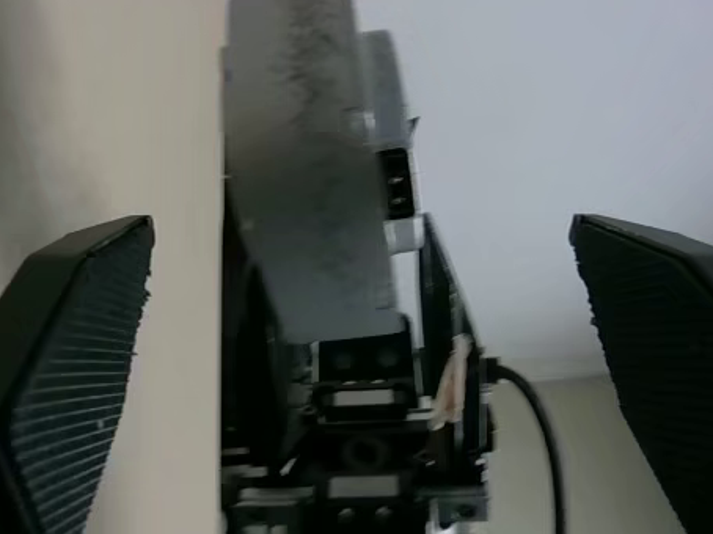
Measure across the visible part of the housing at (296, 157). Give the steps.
Physical size ~ 2.5 cm
Endpoints: (225, 168), (376, 146)
Size in pixels = sqrt((376 - 225)**2 + (168 - 146)**2) = 153 px
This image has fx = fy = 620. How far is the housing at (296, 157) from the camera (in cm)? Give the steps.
Distance from the camera = focal length * physical size / size in pixels = 620 * 2.5 / 153 = 10.1 cm
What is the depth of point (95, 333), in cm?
7.6
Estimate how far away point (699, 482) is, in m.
0.071
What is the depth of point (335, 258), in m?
0.109
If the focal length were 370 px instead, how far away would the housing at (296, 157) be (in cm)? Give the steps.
Distance from the camera = focal length * physical size / size in pixels = 370 * 2.5 / 153 = 6.0 cm
